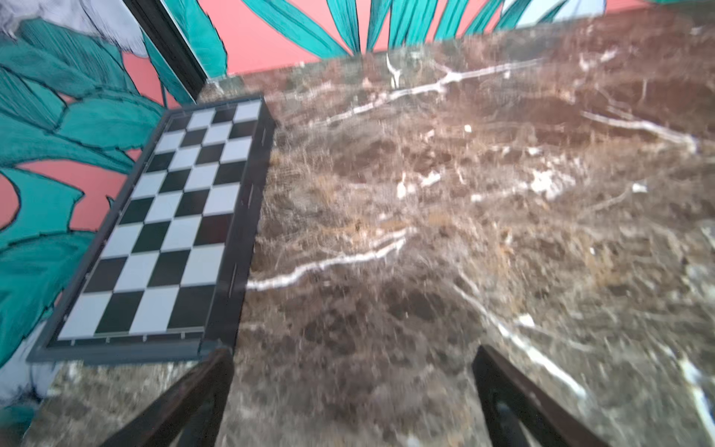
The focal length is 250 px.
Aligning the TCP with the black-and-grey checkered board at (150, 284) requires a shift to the left.
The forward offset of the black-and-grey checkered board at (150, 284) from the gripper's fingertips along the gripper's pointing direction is 7.8 centimetres.
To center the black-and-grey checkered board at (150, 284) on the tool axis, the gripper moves 14.3 centimetres left and 3.2 centimetres down.
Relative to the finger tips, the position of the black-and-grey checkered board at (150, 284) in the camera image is higher.
